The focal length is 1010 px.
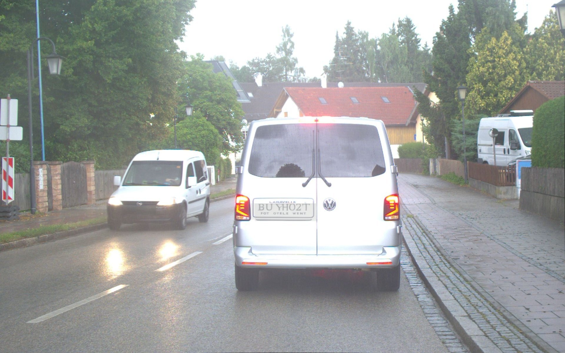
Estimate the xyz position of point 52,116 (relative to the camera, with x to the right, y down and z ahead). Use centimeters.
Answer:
(-746, -183, 3298)

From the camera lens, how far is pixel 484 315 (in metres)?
9.10

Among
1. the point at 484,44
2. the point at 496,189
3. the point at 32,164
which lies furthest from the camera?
the point at 484,44

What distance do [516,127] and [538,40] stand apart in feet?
43.5

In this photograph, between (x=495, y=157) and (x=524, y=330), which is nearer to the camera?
(x=524, y=330)

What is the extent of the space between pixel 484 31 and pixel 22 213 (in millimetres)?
31232

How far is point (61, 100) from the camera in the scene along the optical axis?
102ft

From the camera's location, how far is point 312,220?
34.4ft

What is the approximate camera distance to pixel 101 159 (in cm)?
3413

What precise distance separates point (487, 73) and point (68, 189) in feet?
74.4

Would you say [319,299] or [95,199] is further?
[95,199]

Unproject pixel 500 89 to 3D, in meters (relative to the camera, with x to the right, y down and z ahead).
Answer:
(9.90, -3.74, 45.43)

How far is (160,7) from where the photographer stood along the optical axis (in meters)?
32.7

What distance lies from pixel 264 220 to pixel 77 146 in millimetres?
23307

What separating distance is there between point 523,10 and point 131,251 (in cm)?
3416

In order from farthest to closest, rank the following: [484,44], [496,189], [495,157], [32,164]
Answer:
[484,44]
[495,157]
[496,189]
[32,164]

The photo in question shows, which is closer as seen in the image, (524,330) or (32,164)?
(524,330)

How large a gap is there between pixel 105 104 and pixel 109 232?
13236 millimetres

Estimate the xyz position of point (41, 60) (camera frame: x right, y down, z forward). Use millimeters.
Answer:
(-7501, -3496, 31591)

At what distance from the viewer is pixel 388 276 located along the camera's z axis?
1047 centimetres

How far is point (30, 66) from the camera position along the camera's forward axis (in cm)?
3152

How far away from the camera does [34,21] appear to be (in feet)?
113

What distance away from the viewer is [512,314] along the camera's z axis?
904 cm
